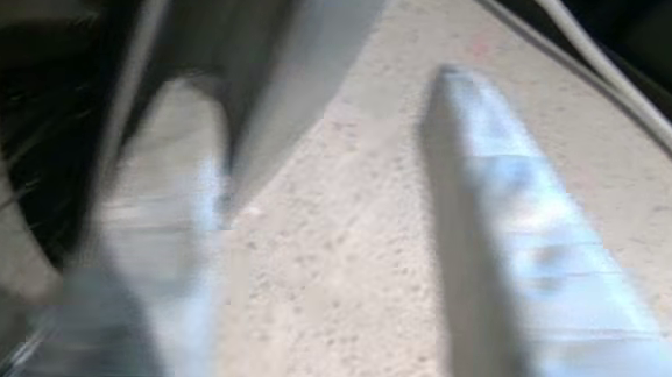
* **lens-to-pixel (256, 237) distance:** 29.5 centimeters
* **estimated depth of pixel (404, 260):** 31.9 centimeters
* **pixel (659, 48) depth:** 40.2 centimeters
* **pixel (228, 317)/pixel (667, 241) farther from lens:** pixel (667, 241)
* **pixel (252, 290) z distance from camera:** 28.6 centimeters
